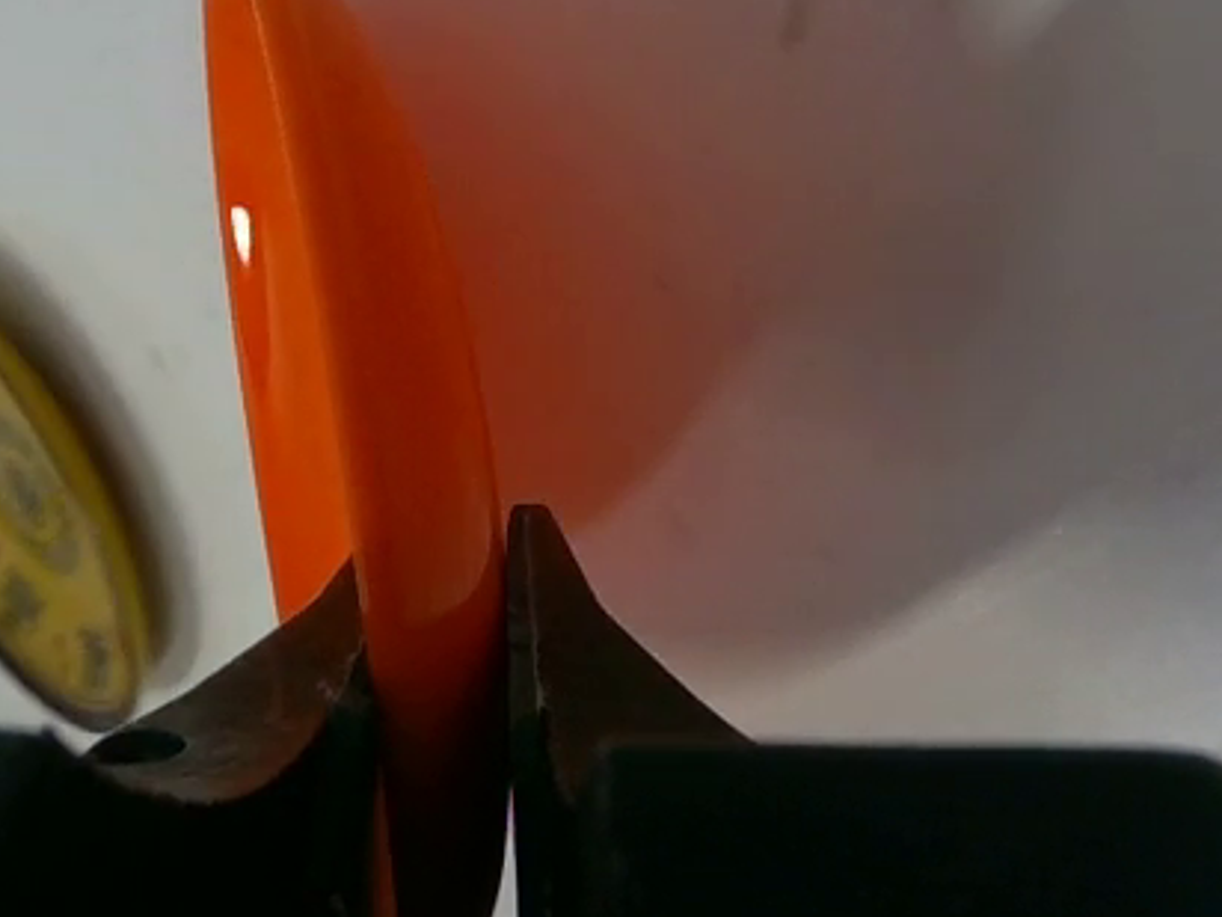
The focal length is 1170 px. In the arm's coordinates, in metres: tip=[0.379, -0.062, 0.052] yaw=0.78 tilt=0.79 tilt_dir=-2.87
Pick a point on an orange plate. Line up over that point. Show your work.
Orange plate: at (363, 408)
Going straight down, the gripper lands at: (651, 416)
Gap right in the picture: about 0.017 m (as if seen from straight overhead; perspective puts the point's pixel left of the landing spot)
Gap up in the picture: about 0.040 m
Picture right, in the arm's axes = (cos(yaw), sin(yaw)) = (cos(0.78), sin(0.78)) = (0.711, 0.703)
Picture up, in the arm's axes = (-sin(yaw), cos(yaw)) = (-0.703, 0.711)
Move = gap right * picture right + gap up * picture up = 0.017 * (0.711, 0.703) + 0.040 * (-0.703, 0.711) = (-0.016, 0.040) m
Goal = tip + move = (0.379, -0.062) + (-0.016, 0.040) = (0.363, -0.022) m
Distance to move = sqrt((-0.016)^2 + 0.040^2) = 0.043 m
Already lined up (within 0.02 m)? 0.043 >= 0.02, so no
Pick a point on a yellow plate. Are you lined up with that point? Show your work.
Yellow plate: at (1, 497)
Going straight down, the gripper lands at: (651, 416)
Gap right in the picture: about -0.231 m
Gap up in the picture: about -0.117 m
Picture right, in the arm's axes = (cos(yaw), sin(yaw)) = (cos(0.78), sin(0.78)) = (0.711, 0.703)
Picture up, in the arm's axes = (-sin(yaw), cos(yaw)) = (-0.703, 0.711)
Move = gap right * picture right + gap up * picture up = -0.231 * (0.711, 0.703) + (-0.117) * (-0.703, 0.711) = (-0.082, -0.246) m
Goal = tip + move = (0.379, -0.062) + (-0.082, -0.246) = (0.297, -0.308) m
Distance to move = sqrt((-0.082)^2 + (-0.246)^2) = 0.259 m
Lined up (within 0.02 m)? 0.259 >= 0.02, so no
